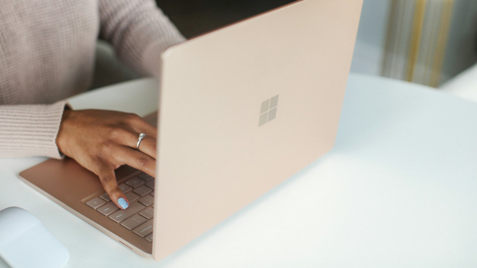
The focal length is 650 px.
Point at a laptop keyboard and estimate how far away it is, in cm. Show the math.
Position in the image: (135, 208)
Opposite edges: (86, 203), (153, 206)
Size in pixels = sqrt((153 - 86)**2 + (206 - 203)**2) = 67 px
Real size ~ 8.0 cm
Depth = focal length * real size / size in pixels = 650 * 8.0 / 67 = 77.6 cm
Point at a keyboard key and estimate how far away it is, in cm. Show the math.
Position in the image: (127, 212)
Opposite edges: (111, 219), (143, 205)
Size in pixels = sqrt((143 - 111)**2 + (219 - 205)**2) = 35 px
Real size ~ 4.0 cm
Depth = focal length * real size / size in pixels = 650 * 4.0 / 35 = 74.3 cm
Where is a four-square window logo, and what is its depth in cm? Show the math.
Position in the image: (268, 110)
Opposite edges: (259, 126), (276, 95)
Size in pixels = sqrt((276 - 259)**2 + (126 - 95)**2) = 35 px
Real size ~ 3.9 cm
Depth = focal length * real size / size in pixels = 650 * 3.9 / 35 = 72.4 cm
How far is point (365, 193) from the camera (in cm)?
81.7
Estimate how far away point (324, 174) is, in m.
0.853
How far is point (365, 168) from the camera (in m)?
0.868
